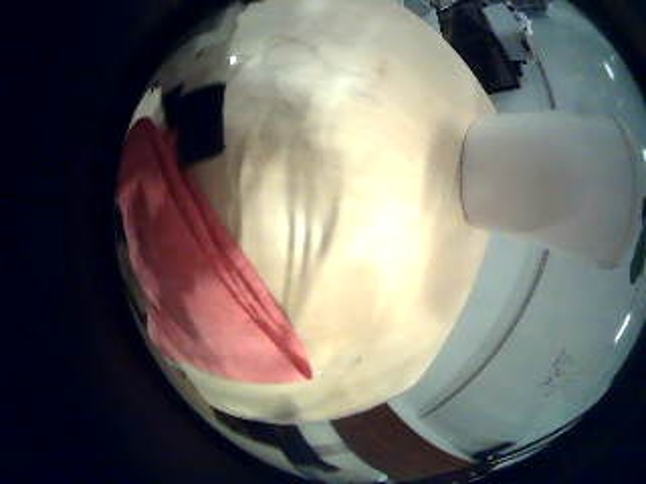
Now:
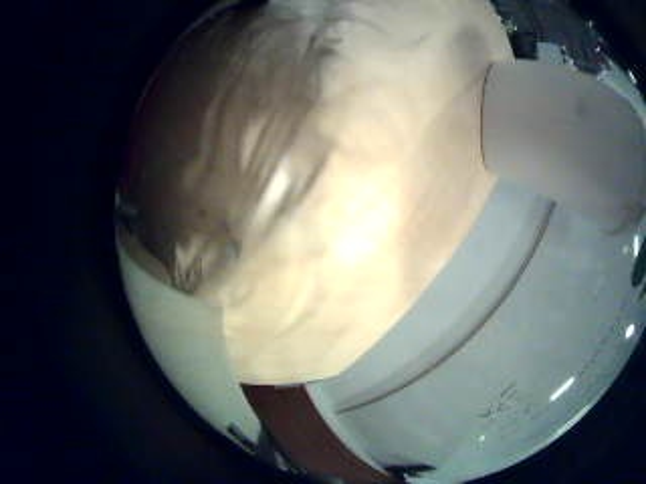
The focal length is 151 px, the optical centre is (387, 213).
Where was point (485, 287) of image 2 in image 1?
[519, 275]
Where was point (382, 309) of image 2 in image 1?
[433, 339]
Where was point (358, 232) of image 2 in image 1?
[407, 325]
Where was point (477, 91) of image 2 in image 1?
[456, 194]
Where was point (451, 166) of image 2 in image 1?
[450, 259]
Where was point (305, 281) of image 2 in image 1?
[388, 352]
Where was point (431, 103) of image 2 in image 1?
[424, 252]
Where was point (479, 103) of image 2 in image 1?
[460, 200]
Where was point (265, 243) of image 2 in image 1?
[368, 351]
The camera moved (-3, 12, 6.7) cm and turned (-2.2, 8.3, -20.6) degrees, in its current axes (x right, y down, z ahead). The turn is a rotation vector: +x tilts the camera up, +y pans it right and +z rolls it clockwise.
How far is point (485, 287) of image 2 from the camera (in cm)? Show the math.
In image 1: (519, 275)
Lens distortion: too large to triangulate
Depth by eye ≈ 51.0 cm
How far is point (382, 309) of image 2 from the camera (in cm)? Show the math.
In image 1: (433, 339)
Lens distortion: too large to triangulate
Depth by eye ≈ 18.3 cm
